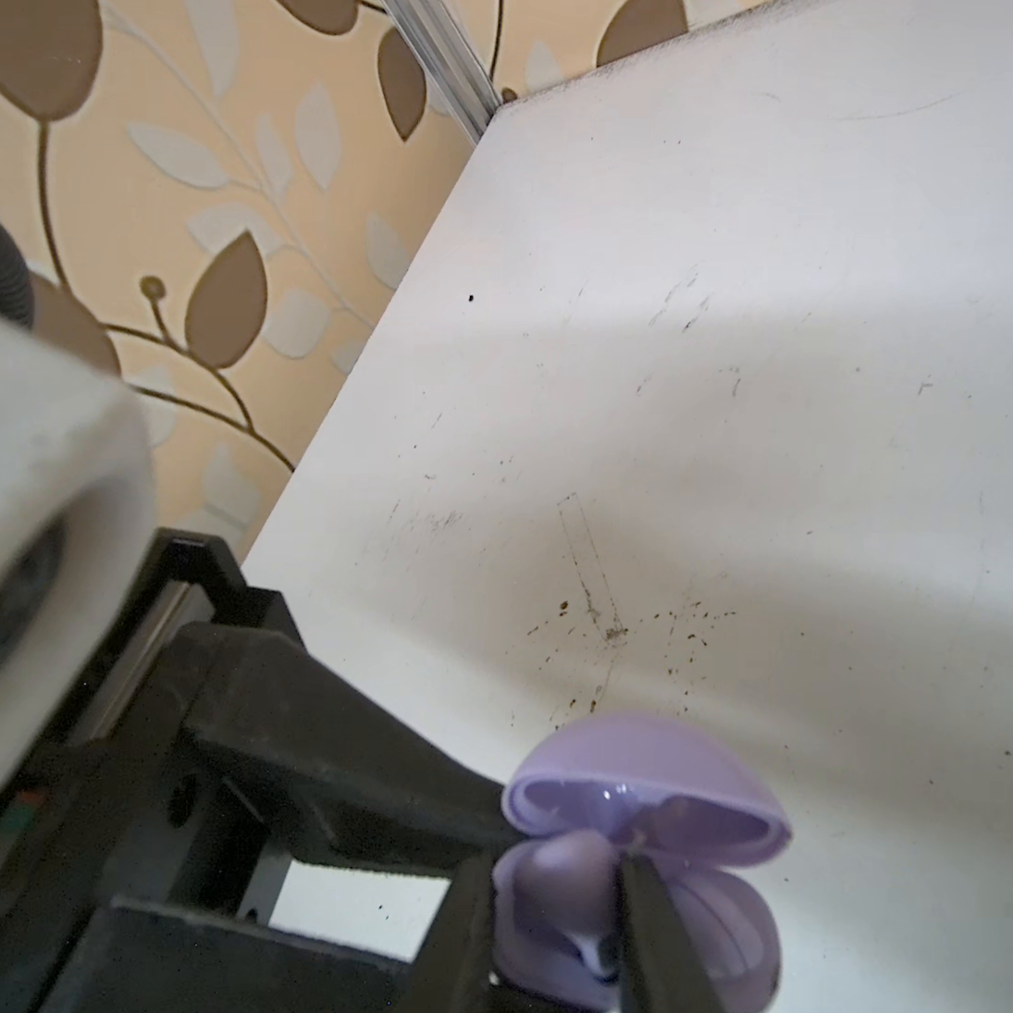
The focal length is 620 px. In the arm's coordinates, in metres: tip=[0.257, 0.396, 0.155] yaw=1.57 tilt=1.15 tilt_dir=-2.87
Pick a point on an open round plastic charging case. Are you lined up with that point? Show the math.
Open round plastic charging case: at (644, 758)
Going straight down, the gripper lands at: (545, 894)
Error right in the picture ~ 0.016 m
Error up in the picture ~ 0.018 m
Picture right, in the arm's axes = (cos(yaw), sin(yaw)) = (cos(1.57), sin(1.57)) = (0.001, 1.000)
Picture up, in the arm's axes = (-sin(yaw), cos(yaw)) = (-1.000, 0.001)
Move = error right * picture right + error up * picture up = 0.016 * (0.001, 1.000) + 0.018 * (-1.000, 0.001) = (-0.018, 0.016) m
Goal = tip + move = (0.257, 0.396) + (-0.018, 0.016) = (0.239, 0.412) m
Distance to move = sqrt((-0.018)**2 + 0.016**2) = 0.024 m
Lined up (within 0.02 m)? 0.024 >= 0.02, so no
